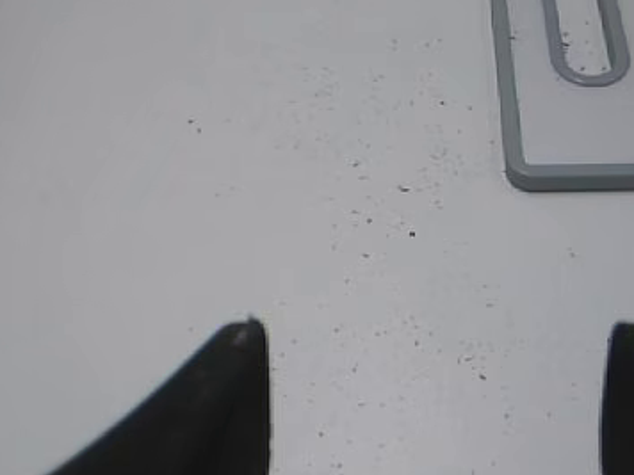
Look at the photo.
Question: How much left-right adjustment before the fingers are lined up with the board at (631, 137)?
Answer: right by 9.7 cm

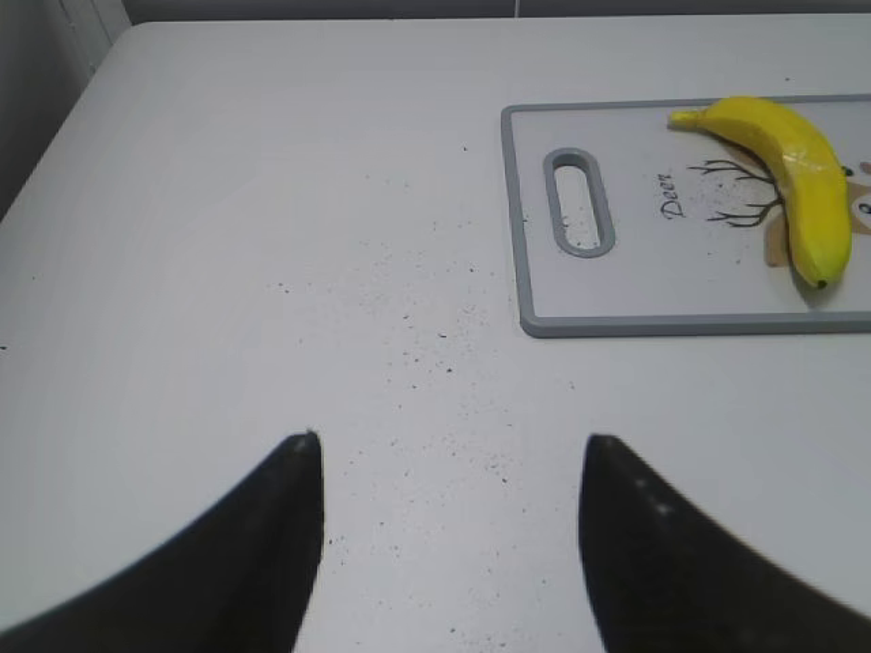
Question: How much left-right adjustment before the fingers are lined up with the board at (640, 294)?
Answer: right by 12.1 cm

